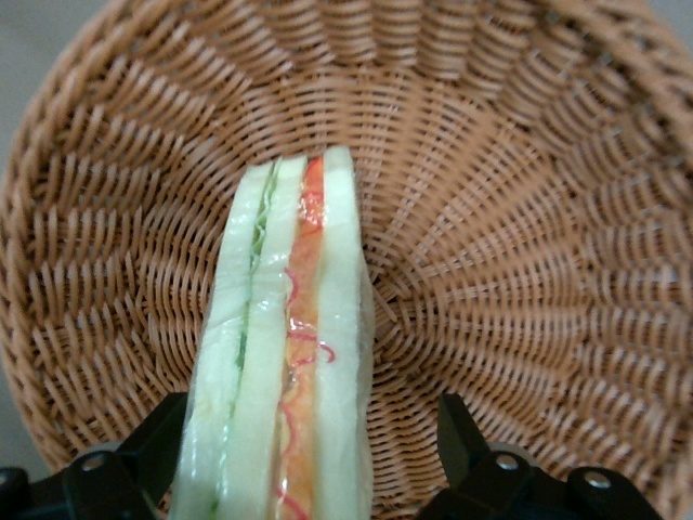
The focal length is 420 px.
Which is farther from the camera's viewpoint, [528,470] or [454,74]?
[454,74]

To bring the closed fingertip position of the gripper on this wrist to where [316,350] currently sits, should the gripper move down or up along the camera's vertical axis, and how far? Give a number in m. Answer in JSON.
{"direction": "up", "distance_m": 0.027}

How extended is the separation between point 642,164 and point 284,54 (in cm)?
14.3

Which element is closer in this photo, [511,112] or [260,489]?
[260,489]

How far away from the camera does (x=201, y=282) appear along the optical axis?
0.667 ft

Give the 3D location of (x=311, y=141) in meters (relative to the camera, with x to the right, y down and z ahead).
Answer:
(-0.017, -0.054, 0.184)

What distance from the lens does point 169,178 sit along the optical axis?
19.3cm

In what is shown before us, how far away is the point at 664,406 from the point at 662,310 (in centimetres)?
3.9

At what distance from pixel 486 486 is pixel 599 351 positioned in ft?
0.42

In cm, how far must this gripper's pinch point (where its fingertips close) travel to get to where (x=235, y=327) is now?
5.2

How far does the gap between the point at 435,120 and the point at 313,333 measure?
0.359ft

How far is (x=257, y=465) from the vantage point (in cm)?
10.9

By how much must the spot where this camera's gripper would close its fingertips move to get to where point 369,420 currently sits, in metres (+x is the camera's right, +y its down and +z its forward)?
(0.022, 0.026, 0.048)

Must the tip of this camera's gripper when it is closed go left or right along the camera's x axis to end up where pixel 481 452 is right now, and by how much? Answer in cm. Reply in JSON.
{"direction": "right", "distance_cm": 4.8}

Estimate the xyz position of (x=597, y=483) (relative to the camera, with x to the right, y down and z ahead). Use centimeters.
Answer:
(5.6, 4.9, 9.4)

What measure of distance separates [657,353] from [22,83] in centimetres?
31.0

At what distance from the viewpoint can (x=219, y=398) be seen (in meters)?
0.12

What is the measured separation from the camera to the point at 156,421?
12.6 cm

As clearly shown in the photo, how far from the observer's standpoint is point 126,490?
90 mm

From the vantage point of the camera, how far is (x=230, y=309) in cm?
13.6

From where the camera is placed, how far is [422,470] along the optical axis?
21.3cm

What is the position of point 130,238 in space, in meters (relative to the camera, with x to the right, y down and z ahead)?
(-0.105, -0.013, 0.200)

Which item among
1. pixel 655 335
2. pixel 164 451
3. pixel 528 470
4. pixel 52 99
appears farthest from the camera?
pixel 655 335

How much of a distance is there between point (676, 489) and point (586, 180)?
0.12 meters

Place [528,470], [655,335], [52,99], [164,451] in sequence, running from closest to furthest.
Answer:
[528,470], [164,451], [52,99], [655,335]

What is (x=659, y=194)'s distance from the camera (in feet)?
0.51
